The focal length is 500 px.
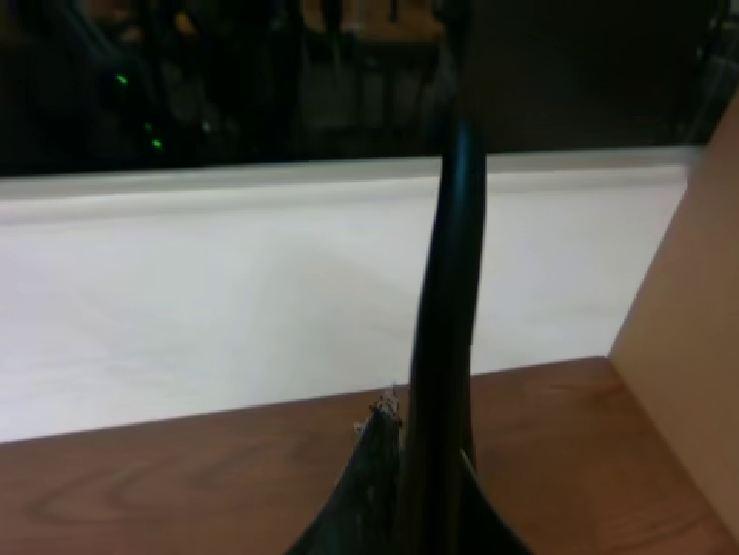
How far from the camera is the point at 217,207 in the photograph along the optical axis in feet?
1.80

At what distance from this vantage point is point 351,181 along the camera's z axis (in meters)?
0.56

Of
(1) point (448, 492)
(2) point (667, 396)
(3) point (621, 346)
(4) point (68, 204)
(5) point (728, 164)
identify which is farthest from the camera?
(3) point (621, 346)

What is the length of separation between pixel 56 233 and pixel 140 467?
347mm

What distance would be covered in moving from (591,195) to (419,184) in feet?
0.79

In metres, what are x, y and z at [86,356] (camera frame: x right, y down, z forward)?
(-0.356, 0.100, 0.649)

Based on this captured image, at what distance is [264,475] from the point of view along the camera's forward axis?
27.31 inches

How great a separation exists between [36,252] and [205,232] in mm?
174

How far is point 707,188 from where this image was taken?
2.043ft

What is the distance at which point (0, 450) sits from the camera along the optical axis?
0.71 meters

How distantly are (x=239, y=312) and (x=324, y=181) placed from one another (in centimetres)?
21.1

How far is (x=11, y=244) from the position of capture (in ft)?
1.75

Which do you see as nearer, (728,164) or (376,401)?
(728,164)

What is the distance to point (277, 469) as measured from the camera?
702mm

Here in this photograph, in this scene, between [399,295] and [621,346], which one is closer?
[399,295]

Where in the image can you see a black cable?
(447, 264)

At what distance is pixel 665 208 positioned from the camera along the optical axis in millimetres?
675

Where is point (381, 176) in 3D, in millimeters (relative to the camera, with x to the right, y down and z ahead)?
(14, -115, 568)
